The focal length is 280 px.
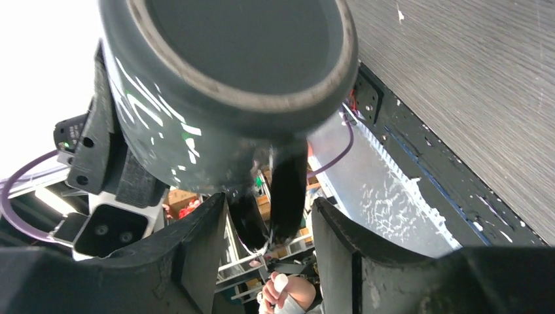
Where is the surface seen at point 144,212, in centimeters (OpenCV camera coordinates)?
(-10.1, 4.1, 21.8)

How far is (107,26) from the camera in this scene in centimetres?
7.2

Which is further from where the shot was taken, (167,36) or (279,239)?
(279,239)

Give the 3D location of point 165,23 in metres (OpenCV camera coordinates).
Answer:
(-0.029, -0.036, 0.074)

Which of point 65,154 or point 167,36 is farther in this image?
point 65,154

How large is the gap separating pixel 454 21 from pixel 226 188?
10.64 inches

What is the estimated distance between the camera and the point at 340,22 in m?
0.093

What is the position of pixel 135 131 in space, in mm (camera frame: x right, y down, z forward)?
(-50, -10, 101)

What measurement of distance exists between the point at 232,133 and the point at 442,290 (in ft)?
0.191

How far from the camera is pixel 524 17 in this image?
0.202m

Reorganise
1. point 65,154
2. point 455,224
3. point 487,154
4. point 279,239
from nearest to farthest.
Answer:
point 279,239, point 65,154, point 487,154, point 455,224

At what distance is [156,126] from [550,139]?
0.908 ft

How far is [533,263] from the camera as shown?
3.3 centimetres

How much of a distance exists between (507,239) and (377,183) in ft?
0.856

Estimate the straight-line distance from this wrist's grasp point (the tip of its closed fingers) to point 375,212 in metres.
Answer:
0.504

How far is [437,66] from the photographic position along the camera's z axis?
0.297 metres

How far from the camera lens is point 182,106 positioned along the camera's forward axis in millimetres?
73

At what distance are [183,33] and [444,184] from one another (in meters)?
0.367

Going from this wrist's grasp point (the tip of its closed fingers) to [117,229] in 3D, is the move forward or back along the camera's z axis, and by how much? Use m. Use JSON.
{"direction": "forward", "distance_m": 0.063}

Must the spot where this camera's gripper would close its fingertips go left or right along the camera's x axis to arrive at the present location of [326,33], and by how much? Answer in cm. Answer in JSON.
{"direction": "right", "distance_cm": 2.0}

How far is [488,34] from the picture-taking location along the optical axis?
231 mm

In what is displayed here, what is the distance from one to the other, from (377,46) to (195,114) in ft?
1.263

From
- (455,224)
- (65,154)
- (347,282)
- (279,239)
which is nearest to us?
(347,282)

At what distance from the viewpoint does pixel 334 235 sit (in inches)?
3.37

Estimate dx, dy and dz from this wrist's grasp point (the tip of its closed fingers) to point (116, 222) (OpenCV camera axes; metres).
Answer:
(-0.117, 0.029, 0.064)

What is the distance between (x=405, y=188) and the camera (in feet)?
1.451

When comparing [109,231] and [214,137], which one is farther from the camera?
[109,231]
